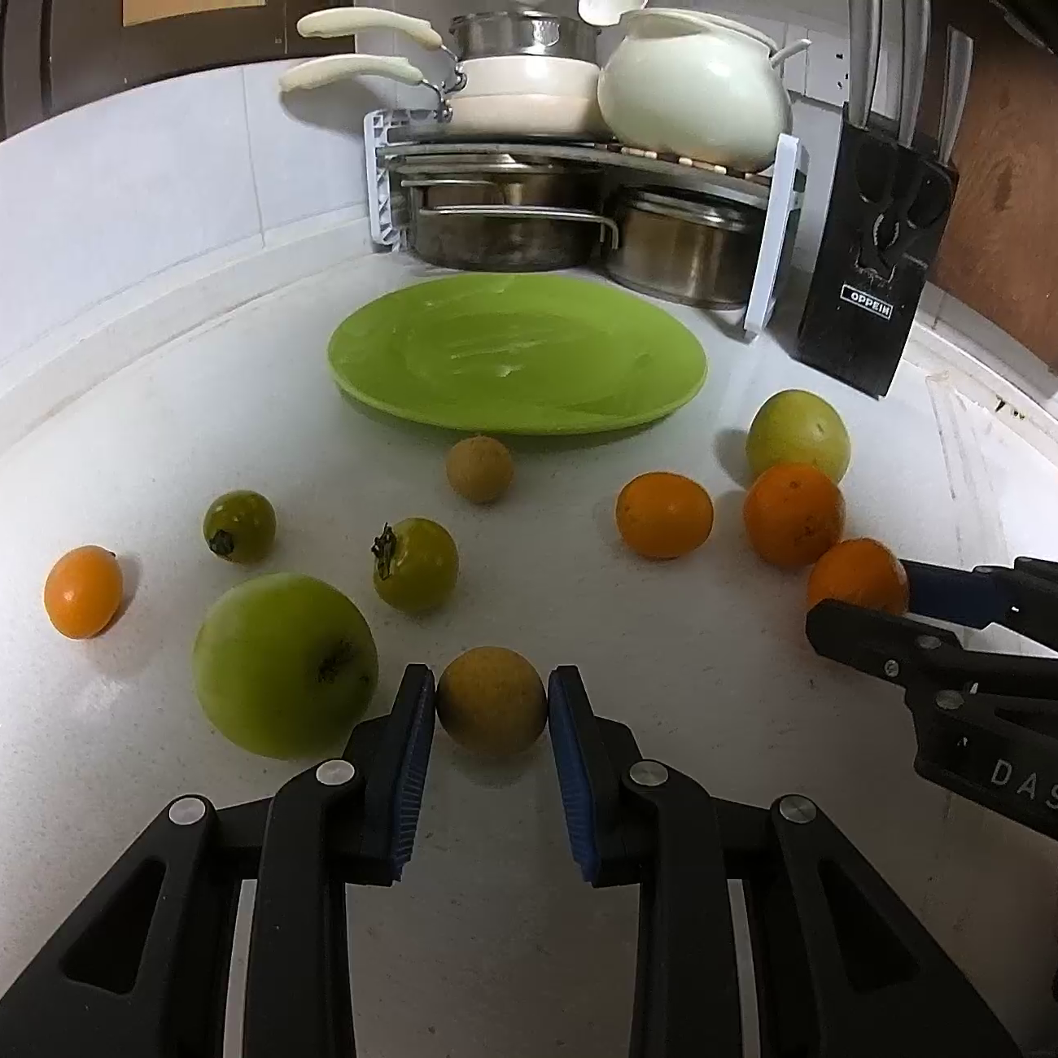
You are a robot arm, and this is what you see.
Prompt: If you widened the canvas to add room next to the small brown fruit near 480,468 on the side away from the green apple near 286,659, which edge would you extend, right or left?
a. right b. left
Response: a

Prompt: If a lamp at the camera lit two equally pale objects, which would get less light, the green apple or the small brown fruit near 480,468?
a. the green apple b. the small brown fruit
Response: b

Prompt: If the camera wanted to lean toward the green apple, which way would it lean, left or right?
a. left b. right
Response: a

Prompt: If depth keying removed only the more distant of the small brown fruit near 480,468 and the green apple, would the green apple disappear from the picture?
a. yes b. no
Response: b

